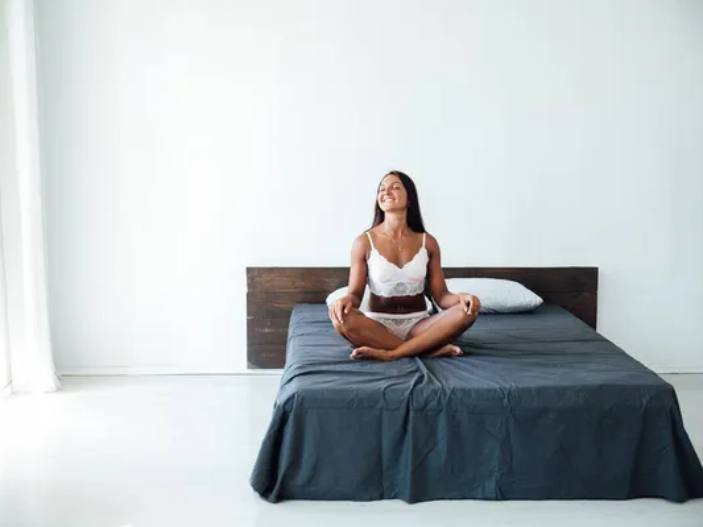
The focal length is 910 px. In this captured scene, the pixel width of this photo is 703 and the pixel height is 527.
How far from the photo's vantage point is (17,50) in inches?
173

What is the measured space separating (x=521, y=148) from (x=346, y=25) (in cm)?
115

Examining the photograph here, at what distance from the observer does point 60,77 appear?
4798mm

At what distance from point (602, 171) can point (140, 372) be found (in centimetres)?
276

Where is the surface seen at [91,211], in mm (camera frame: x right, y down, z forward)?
(-1400, -281, 4884)

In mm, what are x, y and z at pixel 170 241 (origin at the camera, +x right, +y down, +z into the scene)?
(-982, -118, 4926)

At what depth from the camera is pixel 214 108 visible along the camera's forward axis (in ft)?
15.9

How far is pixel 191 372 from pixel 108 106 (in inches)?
59.4

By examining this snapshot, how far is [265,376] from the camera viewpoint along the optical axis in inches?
197

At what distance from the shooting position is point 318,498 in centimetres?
314

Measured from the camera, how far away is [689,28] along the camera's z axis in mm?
4878

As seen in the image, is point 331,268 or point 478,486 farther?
point 331,268

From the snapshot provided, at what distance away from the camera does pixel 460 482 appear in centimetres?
315

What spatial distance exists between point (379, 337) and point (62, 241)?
2.16 metres

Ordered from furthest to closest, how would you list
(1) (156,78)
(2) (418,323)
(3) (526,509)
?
1. (1) (156,78)
2. (2) (418,323)
3. (3) (526,509)

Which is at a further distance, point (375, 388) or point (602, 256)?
point (602, 256)

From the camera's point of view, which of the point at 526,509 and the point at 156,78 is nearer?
the point at 526,509

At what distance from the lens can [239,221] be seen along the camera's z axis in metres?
4.92

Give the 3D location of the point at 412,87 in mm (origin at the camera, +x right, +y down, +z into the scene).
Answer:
(326, -946, 4871)

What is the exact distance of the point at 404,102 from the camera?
4.88 m

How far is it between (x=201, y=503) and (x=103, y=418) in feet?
3.98

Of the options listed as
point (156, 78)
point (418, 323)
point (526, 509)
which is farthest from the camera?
point (156, 78)

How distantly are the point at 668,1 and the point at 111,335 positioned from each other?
3.51 metres
